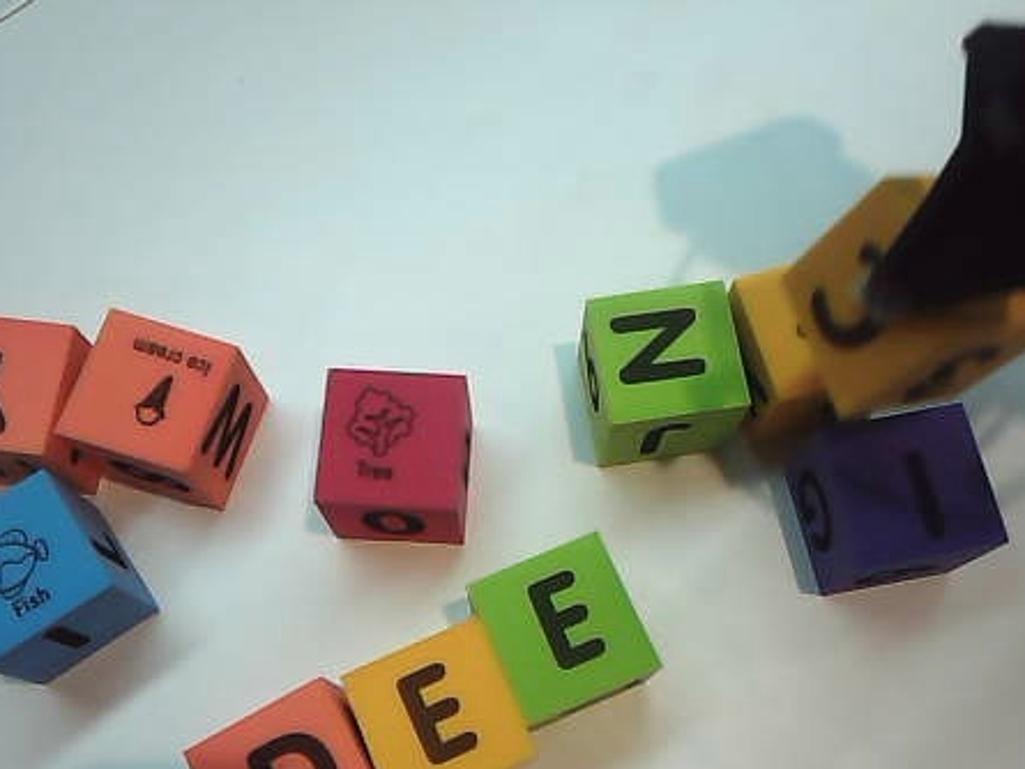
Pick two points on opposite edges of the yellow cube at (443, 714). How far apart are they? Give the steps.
True size ≈ 5.0 cm
Edges: (369, 747), (511, 686)
Size in the image = √((511 − 369)² + (747 − 686)²) = 155 px
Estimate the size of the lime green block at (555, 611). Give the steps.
True size ≈ 5.1 cm
Edges: (531, 560), (597, 699)
Size in the image = √((597 − 531)² + (699 − 560)²) = 154 px
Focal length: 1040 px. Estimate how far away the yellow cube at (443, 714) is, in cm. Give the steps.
Depth = focal length × true size ÷ size in the image = 1040 × 5.0 ÷ 155 = 33.5 cm
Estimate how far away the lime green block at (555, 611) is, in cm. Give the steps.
Depth = focal length × true size ÷ size in the image = 1040 × 5.1 ÷ 154 = 34.4 cm
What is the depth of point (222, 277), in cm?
44.2
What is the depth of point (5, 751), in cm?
38.9
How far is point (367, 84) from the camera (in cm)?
46.6
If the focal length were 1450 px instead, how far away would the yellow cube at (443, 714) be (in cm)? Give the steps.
Depth = focal length × true size ÷ size in the image = 1450 × 5.0 ÷ 155 = 46.8 cm
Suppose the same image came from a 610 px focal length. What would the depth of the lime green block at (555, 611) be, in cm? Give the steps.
Depth = focal length × true size ÷ size in the image = 610 × 5.1 ÷ 154 = 20.2 cm
